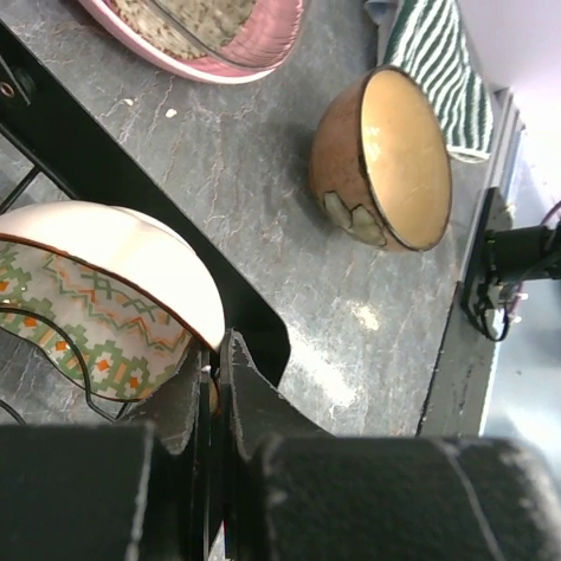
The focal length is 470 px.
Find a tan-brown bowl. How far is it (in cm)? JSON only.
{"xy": [401, 210], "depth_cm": 36.2}
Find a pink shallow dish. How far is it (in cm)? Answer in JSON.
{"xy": [259, 32], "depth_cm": 29.6}
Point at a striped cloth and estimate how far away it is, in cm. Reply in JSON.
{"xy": [423, 40], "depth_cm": 42.0}
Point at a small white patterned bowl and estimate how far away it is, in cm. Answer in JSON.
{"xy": [108, 272], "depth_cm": 12.0}
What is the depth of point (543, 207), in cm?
76.1
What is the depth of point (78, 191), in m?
0.194
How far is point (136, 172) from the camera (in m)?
0.169
